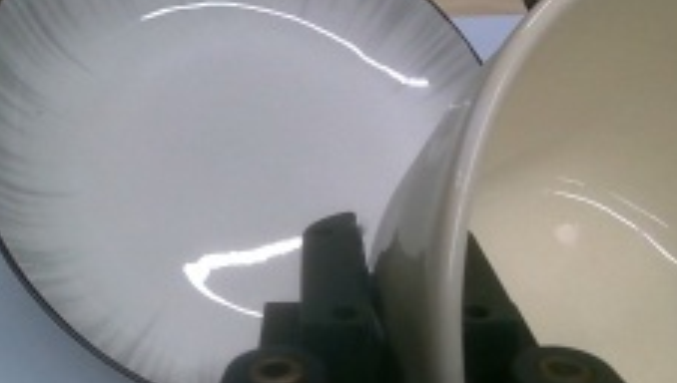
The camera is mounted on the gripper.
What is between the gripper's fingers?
The rim of a cream-coloured bowl
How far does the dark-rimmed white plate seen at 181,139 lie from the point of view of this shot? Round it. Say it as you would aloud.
twenty-one centimetres
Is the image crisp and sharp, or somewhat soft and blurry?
It is somewhat soft and blurry.
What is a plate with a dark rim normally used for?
It is normally used for serving or eating food.
